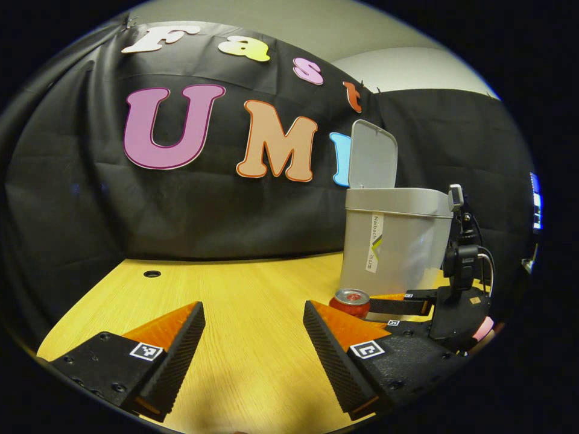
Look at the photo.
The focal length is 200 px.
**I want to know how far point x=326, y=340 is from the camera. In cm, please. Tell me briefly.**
Around 8.7 cm.

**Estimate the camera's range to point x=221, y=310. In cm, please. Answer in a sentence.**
The camera is 31.8 cm from point x=221, y=310.

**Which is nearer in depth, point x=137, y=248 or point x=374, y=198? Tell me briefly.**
Closer: point x=374, y=198

